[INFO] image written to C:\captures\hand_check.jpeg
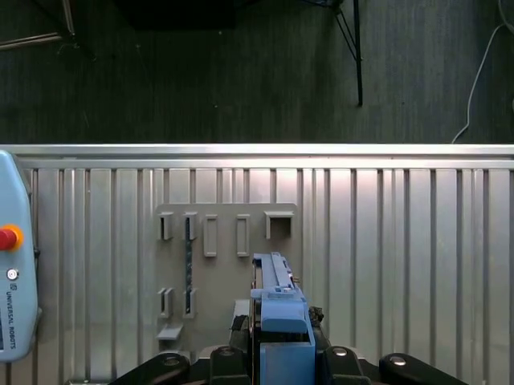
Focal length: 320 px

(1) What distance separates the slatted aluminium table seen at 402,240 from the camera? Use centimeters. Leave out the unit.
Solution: 47
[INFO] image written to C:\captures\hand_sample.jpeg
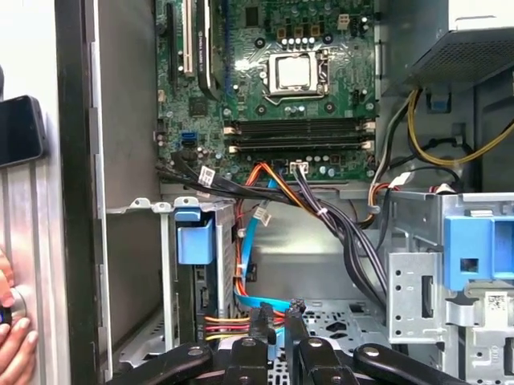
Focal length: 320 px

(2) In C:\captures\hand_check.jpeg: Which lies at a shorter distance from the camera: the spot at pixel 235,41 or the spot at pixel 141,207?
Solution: spot at pixel 141,207
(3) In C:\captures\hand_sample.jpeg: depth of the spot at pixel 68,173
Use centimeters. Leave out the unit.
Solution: 21
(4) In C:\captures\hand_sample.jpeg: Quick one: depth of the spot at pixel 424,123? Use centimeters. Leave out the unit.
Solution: 35
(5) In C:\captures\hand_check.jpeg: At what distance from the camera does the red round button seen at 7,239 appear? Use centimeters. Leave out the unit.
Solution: 41
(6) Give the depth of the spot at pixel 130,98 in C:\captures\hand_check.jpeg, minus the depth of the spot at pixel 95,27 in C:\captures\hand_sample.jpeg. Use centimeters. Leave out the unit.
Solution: 108
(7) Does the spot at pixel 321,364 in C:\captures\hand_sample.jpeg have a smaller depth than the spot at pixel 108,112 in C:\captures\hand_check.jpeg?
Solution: yes
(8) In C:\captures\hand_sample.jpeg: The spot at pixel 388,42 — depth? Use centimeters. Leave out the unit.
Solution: 33
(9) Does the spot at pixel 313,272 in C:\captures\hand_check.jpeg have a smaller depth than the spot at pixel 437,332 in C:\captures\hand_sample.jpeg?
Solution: no
